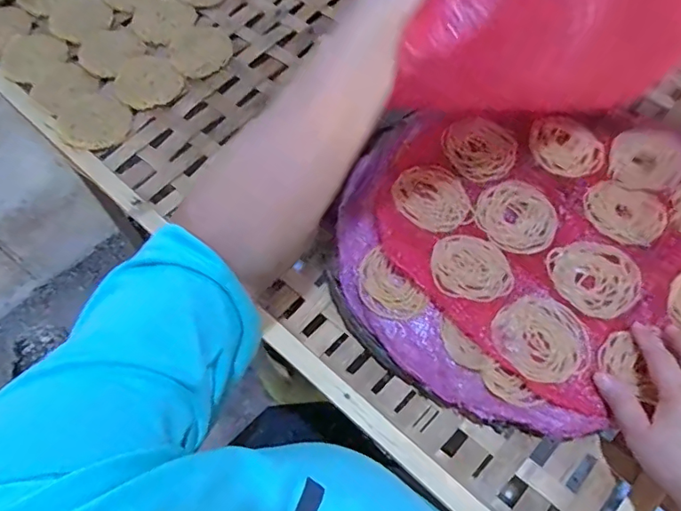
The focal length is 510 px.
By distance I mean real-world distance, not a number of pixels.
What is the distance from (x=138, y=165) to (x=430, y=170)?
12.65 inches

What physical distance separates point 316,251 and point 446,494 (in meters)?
0.240

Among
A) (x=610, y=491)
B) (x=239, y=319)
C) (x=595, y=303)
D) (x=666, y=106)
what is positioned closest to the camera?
(x=239, y=319)

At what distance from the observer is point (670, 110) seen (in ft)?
1.993

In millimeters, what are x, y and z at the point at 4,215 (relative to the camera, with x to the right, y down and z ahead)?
(-891, -106, 1349)

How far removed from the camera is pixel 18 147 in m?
1.267

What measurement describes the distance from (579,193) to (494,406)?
0.785 ft

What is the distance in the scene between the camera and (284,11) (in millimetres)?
681

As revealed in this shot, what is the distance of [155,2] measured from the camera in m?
0.672

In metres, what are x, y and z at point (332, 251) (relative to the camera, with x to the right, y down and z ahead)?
(-0.007, -0.003, 0.495)

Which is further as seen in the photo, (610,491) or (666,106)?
(666,106)

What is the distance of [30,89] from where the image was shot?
2.005ft

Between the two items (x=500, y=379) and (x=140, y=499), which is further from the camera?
(x=500, y=379)

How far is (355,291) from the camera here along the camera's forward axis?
1.543ft

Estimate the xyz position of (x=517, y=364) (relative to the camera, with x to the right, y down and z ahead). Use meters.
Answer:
(0.148, 0.091, 0.431)

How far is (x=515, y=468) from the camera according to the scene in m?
0.419

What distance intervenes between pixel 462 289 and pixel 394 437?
0.141 m

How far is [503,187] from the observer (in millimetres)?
518

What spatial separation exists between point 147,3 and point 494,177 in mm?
502

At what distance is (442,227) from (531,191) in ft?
0.337

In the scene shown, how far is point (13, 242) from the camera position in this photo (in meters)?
1.407

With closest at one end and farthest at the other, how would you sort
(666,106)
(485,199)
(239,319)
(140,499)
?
(140,499)
(239,319)
(485,199)
(666,106)
